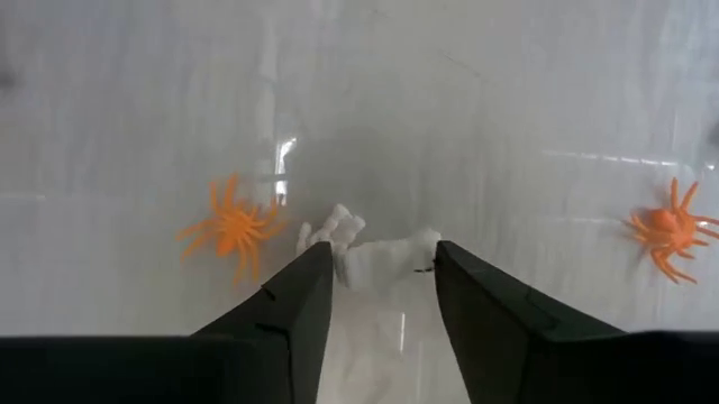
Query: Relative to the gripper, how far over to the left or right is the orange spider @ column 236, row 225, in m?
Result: left: 0.049 m
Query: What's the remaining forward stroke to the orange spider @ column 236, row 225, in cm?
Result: 1.1 cm
